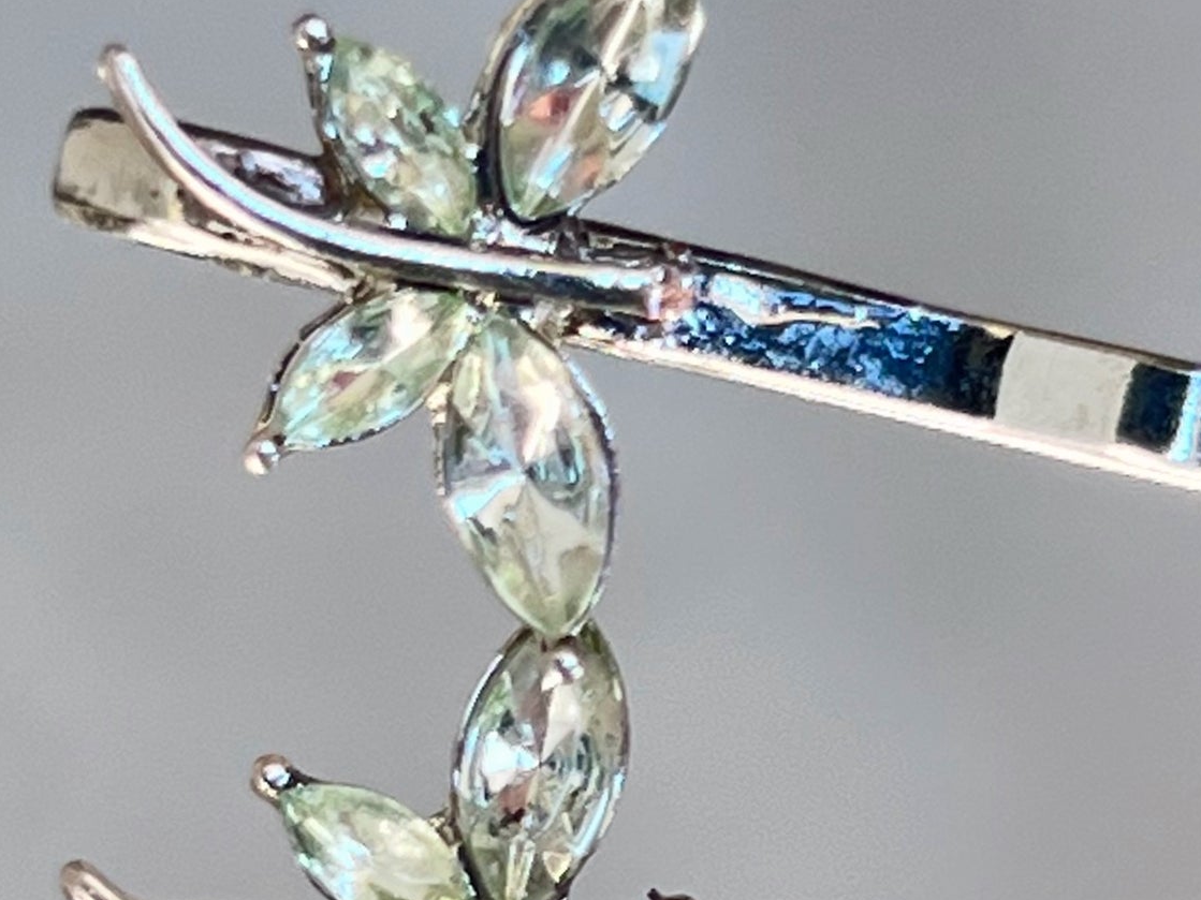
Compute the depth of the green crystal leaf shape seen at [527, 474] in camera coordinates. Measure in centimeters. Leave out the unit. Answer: 10.3
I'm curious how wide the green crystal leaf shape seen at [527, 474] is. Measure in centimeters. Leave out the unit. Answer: 0.5
